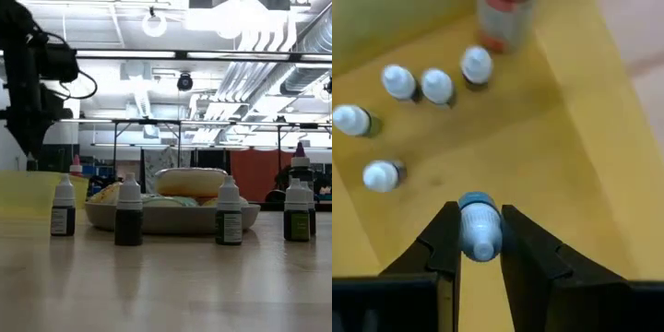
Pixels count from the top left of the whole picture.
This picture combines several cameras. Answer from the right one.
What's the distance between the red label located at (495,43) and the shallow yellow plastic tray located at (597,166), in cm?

My estimate is 10.6 centimeters.

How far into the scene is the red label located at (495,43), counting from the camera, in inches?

About 7.6 inches.

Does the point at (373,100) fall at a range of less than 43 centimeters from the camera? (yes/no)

yes

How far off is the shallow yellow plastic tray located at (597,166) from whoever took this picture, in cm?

Roughly 21.3 centimeters.

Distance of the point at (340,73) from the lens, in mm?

The depth is 200 millimeters.

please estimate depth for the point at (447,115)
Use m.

0.208 meters.

